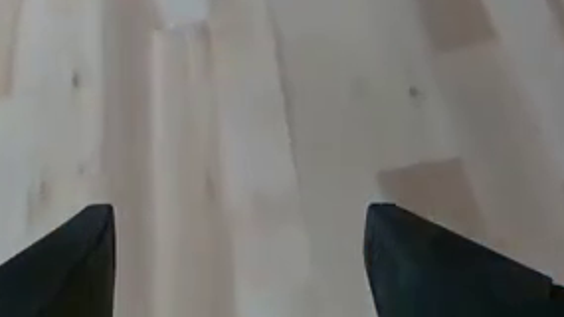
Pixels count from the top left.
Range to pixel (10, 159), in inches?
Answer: 16.6
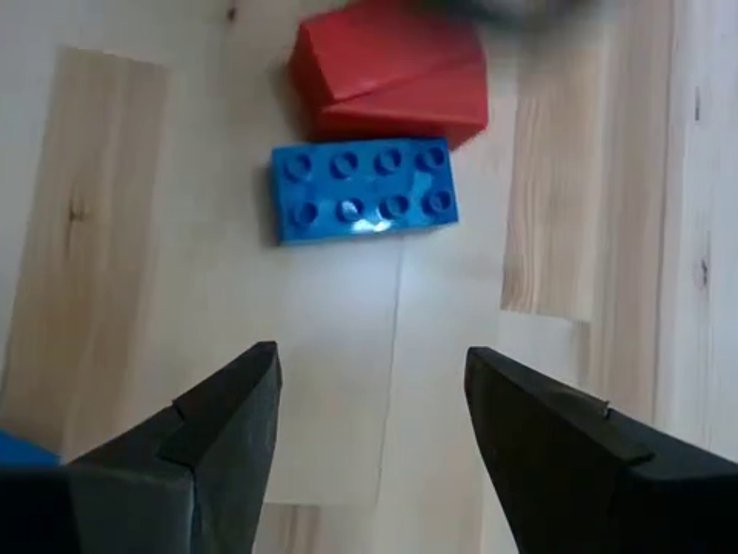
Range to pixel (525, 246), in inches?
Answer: 8.4
